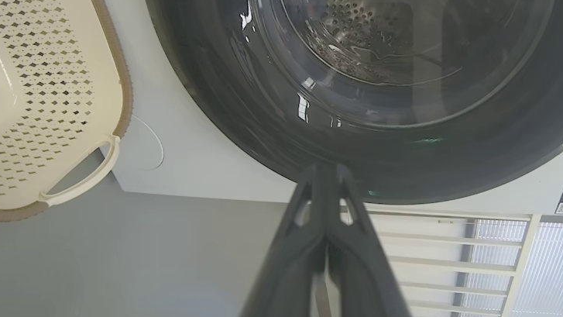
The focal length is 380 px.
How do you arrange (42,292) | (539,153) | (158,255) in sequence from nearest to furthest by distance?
1. (539,153)
2. (42,292)
3. (158,255)

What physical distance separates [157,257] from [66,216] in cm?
22.9

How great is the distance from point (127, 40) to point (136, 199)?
32.5 cm

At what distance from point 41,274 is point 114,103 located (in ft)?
0.77

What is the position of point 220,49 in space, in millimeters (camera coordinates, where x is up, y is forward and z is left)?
(110, 385, 61)

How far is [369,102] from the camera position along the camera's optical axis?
0.44 metres

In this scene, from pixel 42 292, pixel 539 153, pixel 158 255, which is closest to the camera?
pixel 539 153

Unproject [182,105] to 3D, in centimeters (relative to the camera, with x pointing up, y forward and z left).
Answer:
(6.6, 48.5, 12.0)

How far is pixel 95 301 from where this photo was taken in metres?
0.61

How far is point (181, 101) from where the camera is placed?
482 mm

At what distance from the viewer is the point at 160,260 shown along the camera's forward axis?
0.76 meters

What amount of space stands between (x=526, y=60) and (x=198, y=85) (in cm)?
33.6

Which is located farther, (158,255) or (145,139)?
(158,255)

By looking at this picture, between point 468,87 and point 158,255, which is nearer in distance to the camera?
point 468,87

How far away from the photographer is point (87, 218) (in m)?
0.59

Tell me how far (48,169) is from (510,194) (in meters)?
0.52

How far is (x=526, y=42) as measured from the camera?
326mm

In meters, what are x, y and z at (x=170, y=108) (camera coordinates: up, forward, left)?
(0.063, 0.494, 0.136)

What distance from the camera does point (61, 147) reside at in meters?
0.45

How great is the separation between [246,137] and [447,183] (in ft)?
0.75

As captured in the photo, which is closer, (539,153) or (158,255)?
(539,153)

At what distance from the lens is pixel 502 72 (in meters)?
0.35

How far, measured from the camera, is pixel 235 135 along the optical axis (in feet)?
1.44
